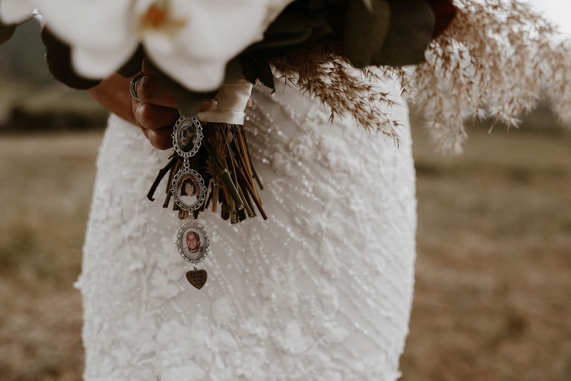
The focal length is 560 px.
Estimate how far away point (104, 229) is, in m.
0.658
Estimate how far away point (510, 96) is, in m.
0.467
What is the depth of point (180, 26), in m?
0.320
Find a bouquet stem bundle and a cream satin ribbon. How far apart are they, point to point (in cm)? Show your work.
Bouquet stem bundle: at (220, 174), depth: about 49.2 cm
Cream satin ribbon: at (229, 104), depth: about 48.7 cm
Difference in the image plane: about 6.1 cm
Depth difference = 49.2 - 48.7 = 0.5 cm
Straight-line distance = sqrt(difference in the image plane^2 + depth difference^2) = sqrt(6.1^2 + 0.5^2) = 6.1 cm
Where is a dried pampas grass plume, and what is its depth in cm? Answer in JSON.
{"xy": [342, 85], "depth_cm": 46.4}
